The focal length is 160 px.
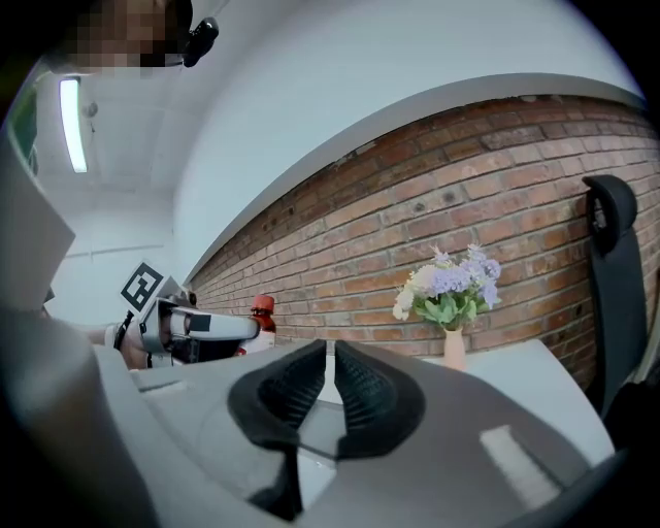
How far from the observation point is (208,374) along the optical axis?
4.9 cm

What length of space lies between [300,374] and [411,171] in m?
0.51

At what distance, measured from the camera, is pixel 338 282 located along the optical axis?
54.7 centimetres

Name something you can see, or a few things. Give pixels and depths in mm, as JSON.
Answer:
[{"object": "bottle", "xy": [262, 311], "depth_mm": 194}]

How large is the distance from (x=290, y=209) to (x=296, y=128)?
317mm

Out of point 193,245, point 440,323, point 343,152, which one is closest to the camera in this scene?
point 440,323

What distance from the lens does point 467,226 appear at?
0.32 metres

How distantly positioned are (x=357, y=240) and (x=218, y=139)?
113.2 centimetres

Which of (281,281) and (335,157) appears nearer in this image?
(335,157)

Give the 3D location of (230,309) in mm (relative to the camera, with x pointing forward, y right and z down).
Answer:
(1118, -819, 382)

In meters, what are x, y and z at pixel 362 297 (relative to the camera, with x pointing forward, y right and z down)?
(0.505, 0.106, 0.114)

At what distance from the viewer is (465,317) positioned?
0.27m

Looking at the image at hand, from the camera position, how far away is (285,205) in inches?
25.46

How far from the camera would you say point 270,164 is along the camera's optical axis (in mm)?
466

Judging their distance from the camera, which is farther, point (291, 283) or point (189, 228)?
point (189, 228)

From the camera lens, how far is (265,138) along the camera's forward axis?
1.541ft

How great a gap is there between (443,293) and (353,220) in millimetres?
335

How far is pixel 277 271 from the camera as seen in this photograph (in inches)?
28.35
